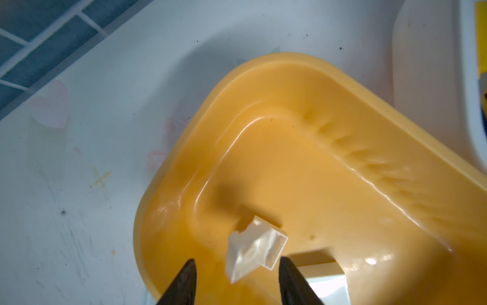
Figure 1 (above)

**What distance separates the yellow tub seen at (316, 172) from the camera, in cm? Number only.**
15.1

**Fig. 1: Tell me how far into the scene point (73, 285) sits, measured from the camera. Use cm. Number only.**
19.9

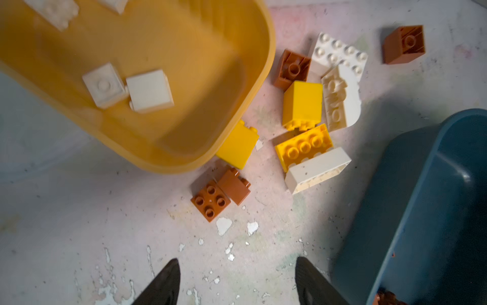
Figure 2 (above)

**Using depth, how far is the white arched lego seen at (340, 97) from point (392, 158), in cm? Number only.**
9.1

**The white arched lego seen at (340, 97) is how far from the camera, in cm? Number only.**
19.4

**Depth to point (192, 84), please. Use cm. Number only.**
19.8

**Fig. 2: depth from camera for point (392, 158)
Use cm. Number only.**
19.9

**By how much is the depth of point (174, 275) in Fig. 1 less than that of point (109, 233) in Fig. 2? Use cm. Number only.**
6.7

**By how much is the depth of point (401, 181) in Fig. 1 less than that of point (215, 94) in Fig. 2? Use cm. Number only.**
8.1

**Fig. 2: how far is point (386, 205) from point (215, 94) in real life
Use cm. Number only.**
21.6

